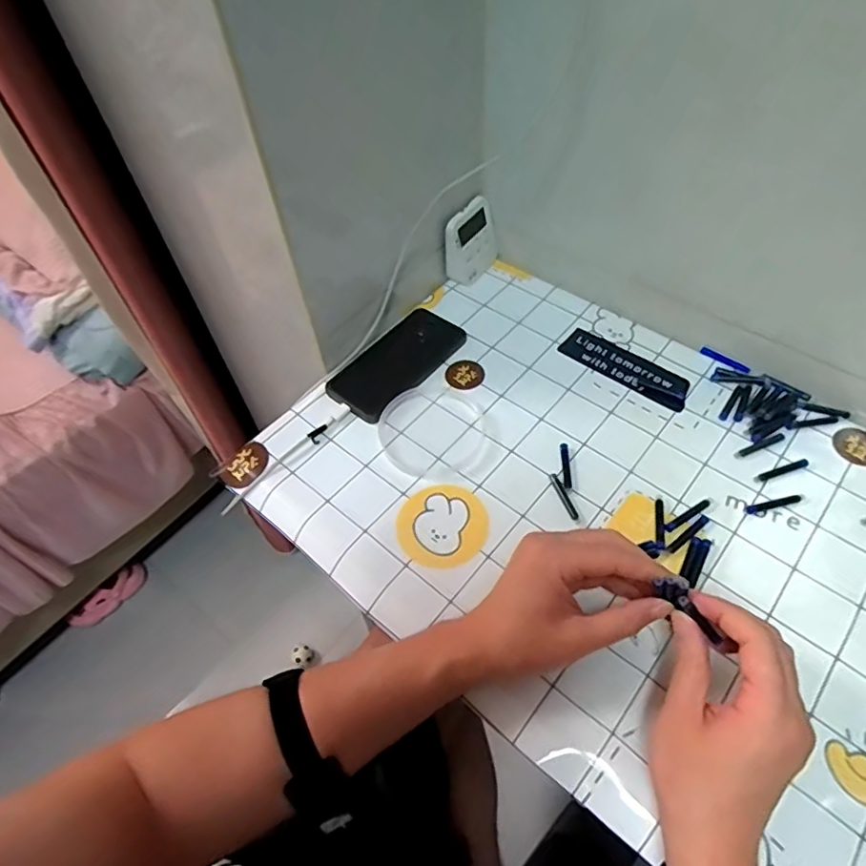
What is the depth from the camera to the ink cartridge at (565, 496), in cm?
49.4
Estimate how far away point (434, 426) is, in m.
0.547
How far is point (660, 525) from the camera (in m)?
0.478
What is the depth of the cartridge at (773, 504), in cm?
48.4
